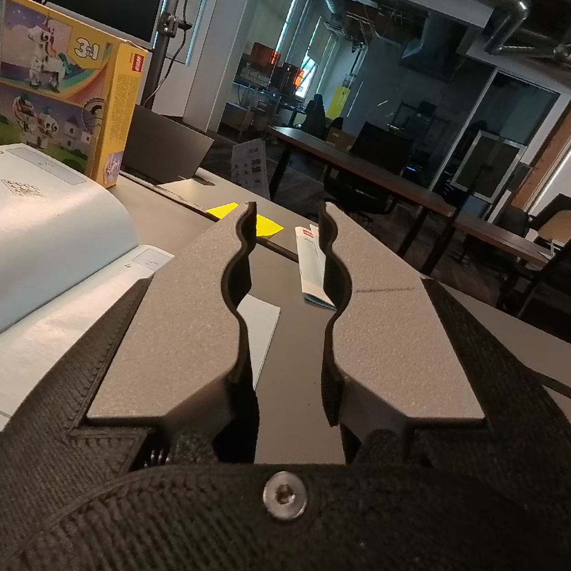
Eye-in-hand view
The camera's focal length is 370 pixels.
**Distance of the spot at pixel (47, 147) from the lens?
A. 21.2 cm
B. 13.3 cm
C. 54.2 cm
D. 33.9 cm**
D. 33.9 cm

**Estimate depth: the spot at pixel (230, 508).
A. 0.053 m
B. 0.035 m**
A. 0.053 m

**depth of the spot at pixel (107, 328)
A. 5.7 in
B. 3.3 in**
B. 3.3 in

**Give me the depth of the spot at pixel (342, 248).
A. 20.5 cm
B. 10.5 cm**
B. 10.5 cm

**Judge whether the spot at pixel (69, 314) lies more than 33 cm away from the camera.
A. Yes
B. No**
B. No

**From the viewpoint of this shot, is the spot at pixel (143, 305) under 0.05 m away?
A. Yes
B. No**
B. No

